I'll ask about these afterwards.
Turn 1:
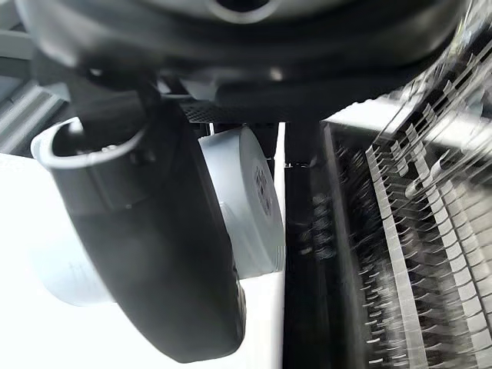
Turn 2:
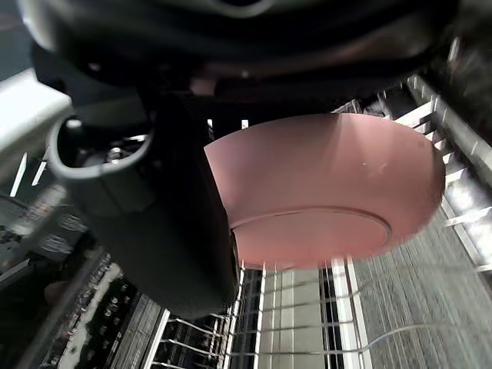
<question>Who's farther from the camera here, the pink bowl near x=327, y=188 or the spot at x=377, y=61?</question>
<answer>the pink bowl near x=327, y=188</answer>
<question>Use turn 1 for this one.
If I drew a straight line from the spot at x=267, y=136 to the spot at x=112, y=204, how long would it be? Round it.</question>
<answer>I'd say 8 cm.</answer>
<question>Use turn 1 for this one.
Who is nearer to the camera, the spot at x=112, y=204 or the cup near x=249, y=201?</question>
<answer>The spot at x=112, y=204 is nearer the lens.</answer>
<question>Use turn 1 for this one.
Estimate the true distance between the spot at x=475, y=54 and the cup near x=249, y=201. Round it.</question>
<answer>Looks like 50 cm.</answer>
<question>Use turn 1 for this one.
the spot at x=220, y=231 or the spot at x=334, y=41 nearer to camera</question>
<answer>The spot at x=334, y=41.</answer>
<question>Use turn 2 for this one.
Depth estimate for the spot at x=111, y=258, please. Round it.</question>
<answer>Estimated at 6 cm.</answer>
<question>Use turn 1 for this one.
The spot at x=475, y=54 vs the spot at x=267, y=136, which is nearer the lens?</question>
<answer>The spot at x=267, y=136 is the nearer one.</answer>
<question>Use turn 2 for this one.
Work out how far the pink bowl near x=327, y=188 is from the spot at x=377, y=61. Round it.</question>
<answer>roughly 5 cm</answer>
